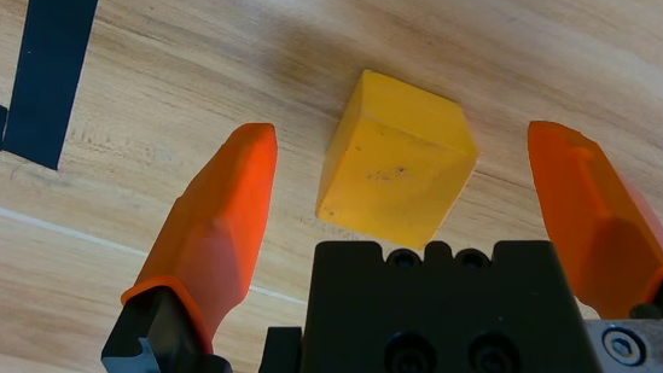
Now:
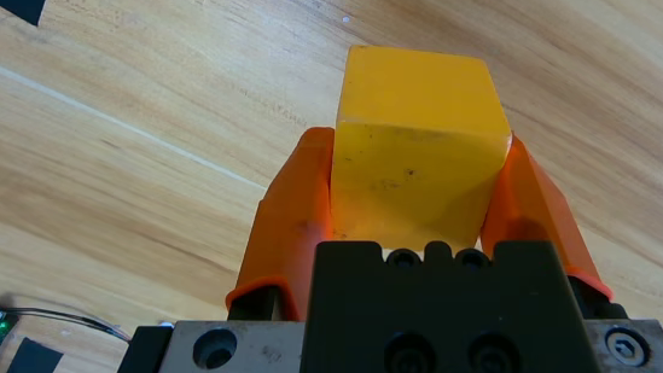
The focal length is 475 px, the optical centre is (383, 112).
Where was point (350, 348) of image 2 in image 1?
on the gripper
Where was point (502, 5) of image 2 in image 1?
[597, 109]
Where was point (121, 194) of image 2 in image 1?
hidden
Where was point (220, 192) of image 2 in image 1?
[275, 316]
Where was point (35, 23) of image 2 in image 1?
[54, 167]
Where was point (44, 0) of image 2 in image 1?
[62, 143]
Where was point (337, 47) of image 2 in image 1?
hidden
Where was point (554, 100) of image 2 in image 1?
[651, 200]
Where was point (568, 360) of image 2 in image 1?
on the gripper
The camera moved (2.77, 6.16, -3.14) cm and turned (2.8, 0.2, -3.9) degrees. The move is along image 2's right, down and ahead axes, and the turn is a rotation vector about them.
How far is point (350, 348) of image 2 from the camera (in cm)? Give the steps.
In image 1: it moves with the camera, so can't triangulate
Depth by eye ~ 6.5 cm
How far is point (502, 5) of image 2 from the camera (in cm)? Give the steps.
In image 1: (597, 109)
Lens distortion: small
With the camera's turn undone = (597, 109) rotated by (-2.8, -0.2, 3.9) degrees = (594, 147)
Disparity in y = 147 - 5 = 142 px
Pixels from centre = 147 - 112 = 35 px
Depth = (focal length * move down - pixels from centre * move ahead) / disparity = (475 * 6.16 - 35 * (-3.14)) / 142 = (2926 - (-109.9)) / 142 = 3035.9 / 142 = 21.4 cm
